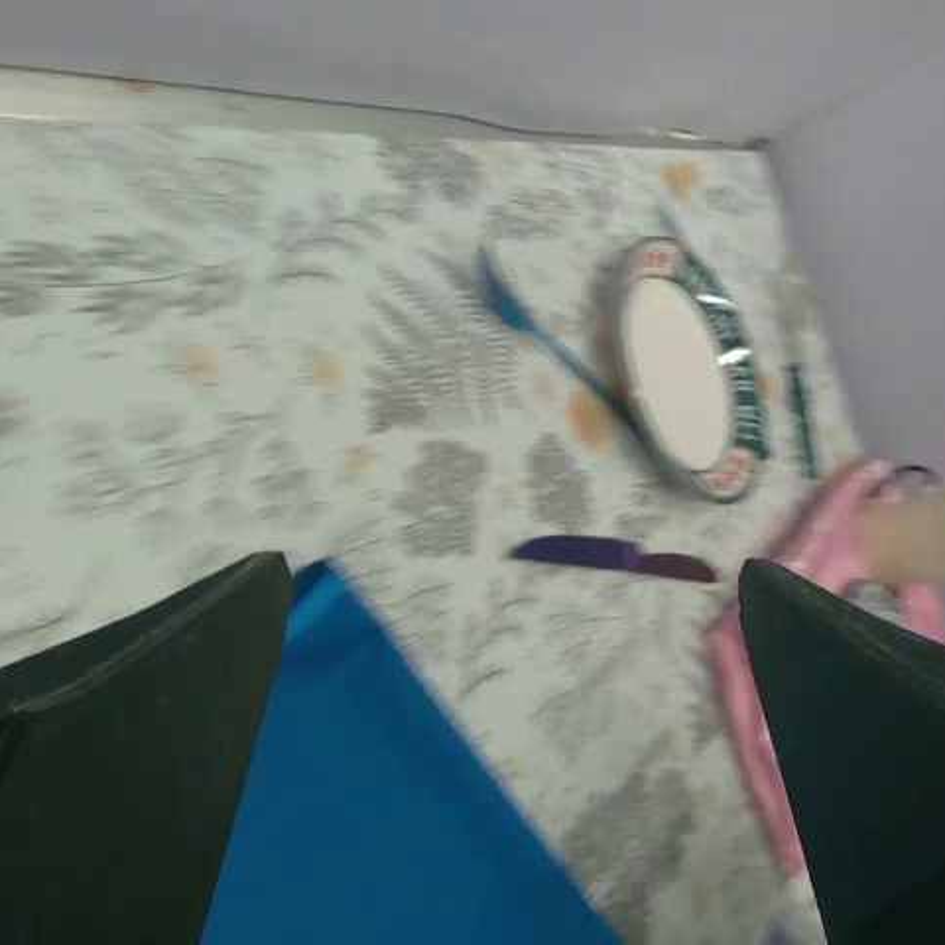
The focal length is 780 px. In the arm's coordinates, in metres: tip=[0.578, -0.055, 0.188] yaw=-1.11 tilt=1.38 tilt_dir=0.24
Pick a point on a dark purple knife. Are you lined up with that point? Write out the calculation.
Dark purple knife: at (554, 550)
Going straight down, the gripper lands at: (135, 662)
Gap right in the image ≈ 0.209 m
Gap up in the image ≈ 0.087 m
Image right, in the arm's axes = (cos(yaw), sin(yaw)) = (cos(-1.11), sin(-1.11)) = (0.445, -0.896)
Image up, in the arm's axes = (-sin(yaw), cos(yaw)) = (0.896, 0.445)
Move = gap right · image right + gap up · image up = 0.209 · (0.445, -0.896) + 0.087 · (0.896, 0.445) = (0.171, -0.149) m
Goal = tip + move = (0.578, -0.055) + (0.171, -0.149) = (0.749, -0.204) m
Distance to move = √(0.171² + (-0.149)²) = 0.227 m
Lined up (within 0.02 m)? 0.227 ≥ 0.02, so no
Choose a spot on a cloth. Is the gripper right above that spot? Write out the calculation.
Cloth: at (378, 835)
Going straight down, the gripper lands at: (135, 662)
Gap right in the image ≈ 0.107 m
Gap up in the image ≈ -0.053 m
Image right, in the arm's axes = (cos(yaw), sin(yaw)) = (cos(-1.11), sin(-1.11)) = (0.445, -0.896)
Image up, in the arm's axes = (-sin(yaw), cos(yaw)) = (0.896, 0.445)
Move = gap right · image right + gap up · image up = 0.107 · (0.445, -0.896) + (-0.053) · (0.896, 0.445) = (0.000, -0.119) m
Goal = tip + move = (0.578, -0.055) + (0.000, -0.119) = (0.578, -0.174) m
Distance to move = √(0.000² + (-0.119)²) = 0.119 m
Lined up (within 0.02 m)? 0.119 ≥ 0.02, so no
